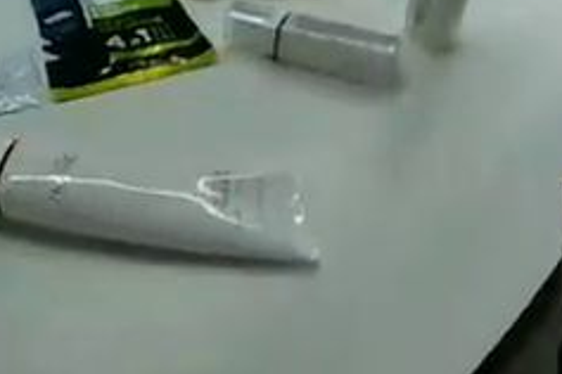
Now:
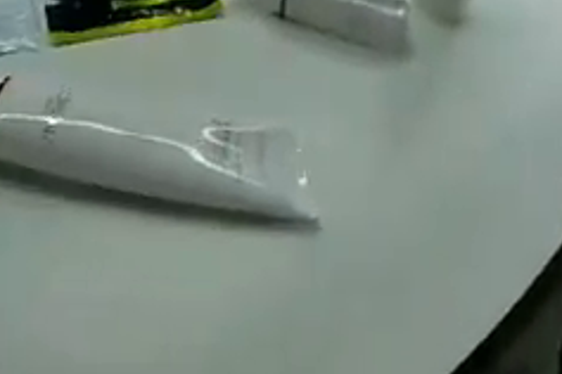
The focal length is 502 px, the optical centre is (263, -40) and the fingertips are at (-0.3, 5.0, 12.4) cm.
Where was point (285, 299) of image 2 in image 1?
[288, 334]
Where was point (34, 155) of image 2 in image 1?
[44, 213]
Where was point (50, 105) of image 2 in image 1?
[58, 165]
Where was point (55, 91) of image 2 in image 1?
[62, 150]
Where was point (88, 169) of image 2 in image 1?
[97, 224]
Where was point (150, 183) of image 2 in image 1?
[155, 234]
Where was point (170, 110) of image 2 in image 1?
[172, 163]
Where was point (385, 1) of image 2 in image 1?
[375, 38]
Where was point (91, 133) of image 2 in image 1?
[98, 190]
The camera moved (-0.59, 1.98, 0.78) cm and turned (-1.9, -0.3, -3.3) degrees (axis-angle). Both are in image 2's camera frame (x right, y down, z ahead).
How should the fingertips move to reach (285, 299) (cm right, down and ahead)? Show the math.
In image 1: (288, 334)
Lens distortion: too large to triangulate
Depth by eye ≈ 17.0 cm
Right of the camera ≈ 0.9 cm
Down from the camera ≈ 13.8 cm
From the fingertips = (right, down, depth) − fingertips = (0.9, 13.8, 17.0) − (-0.3, 5.0, 12.4) = (1.2, 8.8, 4.6) cm
Between the fingers? no
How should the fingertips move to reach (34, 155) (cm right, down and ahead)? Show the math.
In image 1: (44, 213)
Lens distortion: too large to triangulate
Depth by eye ≈ 19.7 cm
Right of the camera ≈ -10.3 cm
Down from the camera ≈ 8.8 cm
From the fingertips = (right, down, depth) − fingertips = (-10.3, 8.8, 19.7) − (-0.3, 5.0, 12.4) = (-10.0, 3.8, 7.3) cm
Between the fingers? no
